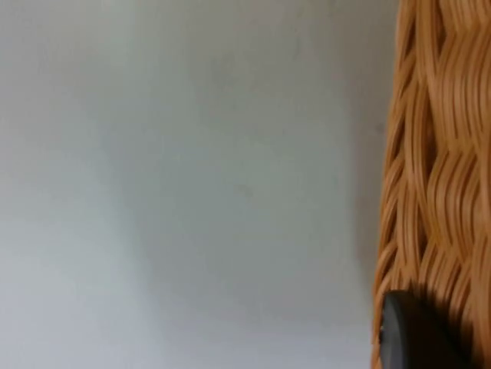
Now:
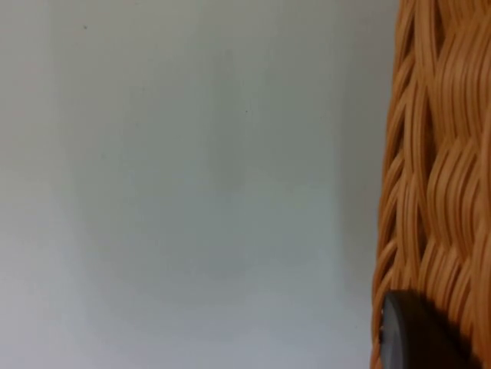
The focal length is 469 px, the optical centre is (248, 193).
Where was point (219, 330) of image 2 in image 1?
out of view
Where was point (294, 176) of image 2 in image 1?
out of view
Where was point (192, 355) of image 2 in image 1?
out of view
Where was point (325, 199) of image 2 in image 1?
out of view
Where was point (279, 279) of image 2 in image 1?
out of view
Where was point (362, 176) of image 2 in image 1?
out of view
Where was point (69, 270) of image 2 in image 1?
out of view
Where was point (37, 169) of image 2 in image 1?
out of view
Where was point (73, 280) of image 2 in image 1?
out of view
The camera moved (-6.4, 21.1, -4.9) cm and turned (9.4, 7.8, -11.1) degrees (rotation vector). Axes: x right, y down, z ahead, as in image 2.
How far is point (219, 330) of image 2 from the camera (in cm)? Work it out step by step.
Same point in image 1: out of view, so can't triangulate
Depth by eye ≈ 26.7 cm
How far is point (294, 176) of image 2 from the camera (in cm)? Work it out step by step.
Same point in image 1: out of view, so can't triangulate
Depth by eye ≈ 27.0 cm
